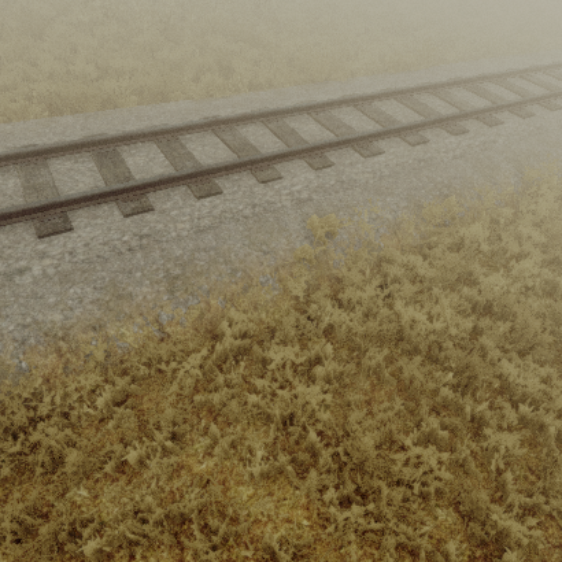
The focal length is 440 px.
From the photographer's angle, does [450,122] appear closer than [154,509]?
No

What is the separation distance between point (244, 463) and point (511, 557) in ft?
8.80

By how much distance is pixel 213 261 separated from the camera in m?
6.15

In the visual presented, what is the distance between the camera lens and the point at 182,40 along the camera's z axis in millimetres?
13244

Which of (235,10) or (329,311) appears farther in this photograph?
(235,10)

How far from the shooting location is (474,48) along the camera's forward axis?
47.3ft

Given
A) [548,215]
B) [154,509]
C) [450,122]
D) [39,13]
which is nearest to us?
[154,509]

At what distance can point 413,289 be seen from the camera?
6116mm

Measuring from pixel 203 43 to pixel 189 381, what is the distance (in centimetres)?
1120

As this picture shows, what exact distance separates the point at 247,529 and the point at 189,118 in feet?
23.9

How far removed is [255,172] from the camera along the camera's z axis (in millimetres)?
7408

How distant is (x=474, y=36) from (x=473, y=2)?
6.80 meters

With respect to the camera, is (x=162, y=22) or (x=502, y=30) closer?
(x=162, y=22)

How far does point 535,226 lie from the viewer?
284 inches

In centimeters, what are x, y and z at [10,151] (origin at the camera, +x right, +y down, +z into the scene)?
(-411, -201, 708)

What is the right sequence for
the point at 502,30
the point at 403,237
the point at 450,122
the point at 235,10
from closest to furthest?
1. the point at 403,237
2. the point at 450,122
3. the point at 235,10
4. the point at 502,30

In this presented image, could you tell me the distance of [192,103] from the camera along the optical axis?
966 cm

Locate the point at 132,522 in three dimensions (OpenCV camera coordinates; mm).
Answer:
(-1294, 2137, 4139)

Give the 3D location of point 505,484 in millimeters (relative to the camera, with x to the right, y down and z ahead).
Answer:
(2392, 2154, 4540)

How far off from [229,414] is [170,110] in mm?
6924

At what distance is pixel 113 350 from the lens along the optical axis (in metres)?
5.42

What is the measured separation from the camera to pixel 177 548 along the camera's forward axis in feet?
13.8

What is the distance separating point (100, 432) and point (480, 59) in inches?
594
